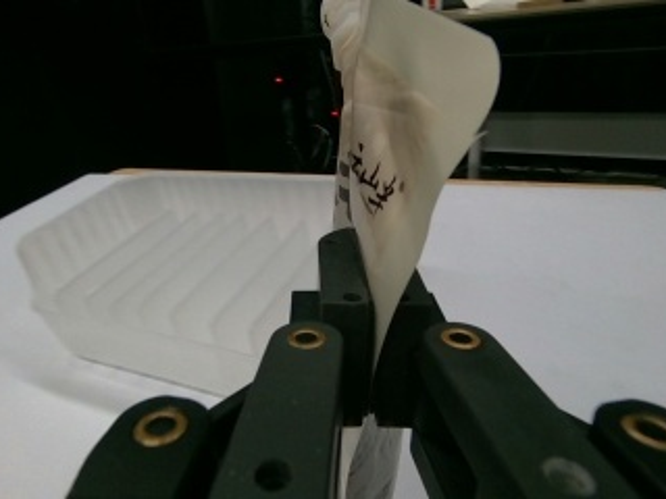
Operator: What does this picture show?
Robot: It shows a black gripper pinching a white packet above a white table with a ribbed plastic tray on it.
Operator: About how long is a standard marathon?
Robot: About 42.2 kilometres
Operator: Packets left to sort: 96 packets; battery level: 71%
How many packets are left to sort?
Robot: There are 96 packets left to sort.
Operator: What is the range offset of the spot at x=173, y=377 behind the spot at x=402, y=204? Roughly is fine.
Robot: 206 mm.
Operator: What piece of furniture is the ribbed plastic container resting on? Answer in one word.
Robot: Table
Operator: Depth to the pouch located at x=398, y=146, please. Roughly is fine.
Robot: 78 mm.
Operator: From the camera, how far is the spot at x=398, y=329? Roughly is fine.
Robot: 83 mm.
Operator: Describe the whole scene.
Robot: A dark gripper holds a thin white packet with black handwritten marks upright between its jaws. Behind it, a translucent white ribbed tray sits on a white table. The background is mostly dark, with a couple of small red lights.
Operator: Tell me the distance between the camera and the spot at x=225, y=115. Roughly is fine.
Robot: 1593 mm.
